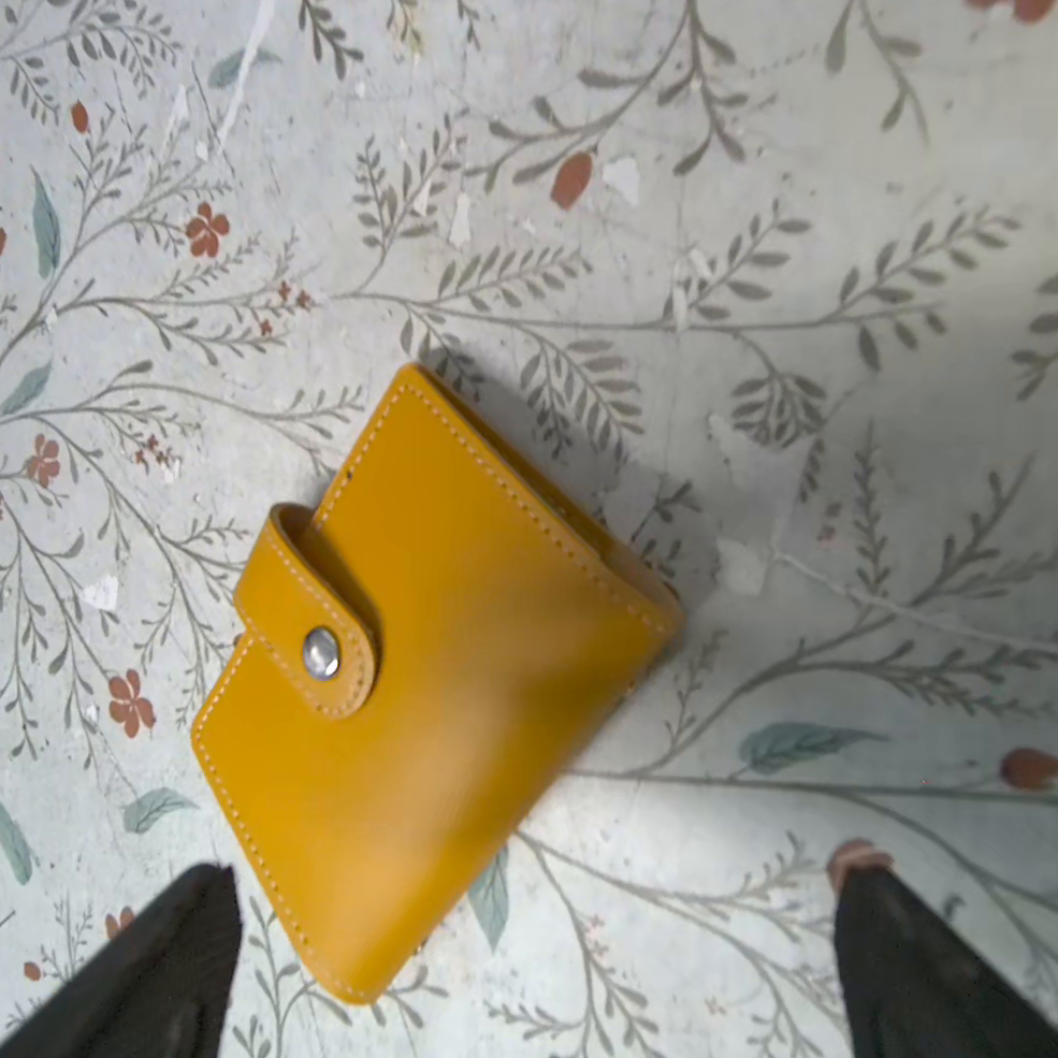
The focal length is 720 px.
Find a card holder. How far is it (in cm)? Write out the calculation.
Pixel: (437, 668)
Edge pixels: (244, 571), (530, 809)
Size in the image = sqrt((530 - 244)^2 + (809 - 571)^2) = 372 px
Actual size: about 7.7 cm
Depth = focal length * actual size / size in the image = 720 * 7.7 / 372 = 14.9 cm
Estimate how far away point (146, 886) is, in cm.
20.1
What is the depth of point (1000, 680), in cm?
11.6
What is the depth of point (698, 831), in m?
0.137
